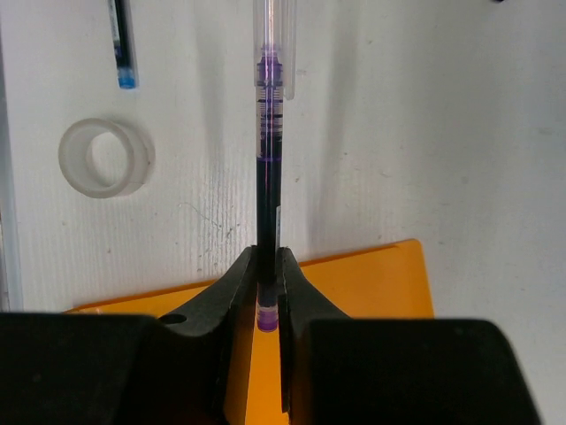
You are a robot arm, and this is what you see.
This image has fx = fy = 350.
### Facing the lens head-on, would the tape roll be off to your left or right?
Right.

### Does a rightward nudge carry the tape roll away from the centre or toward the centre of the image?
Toward the centre.

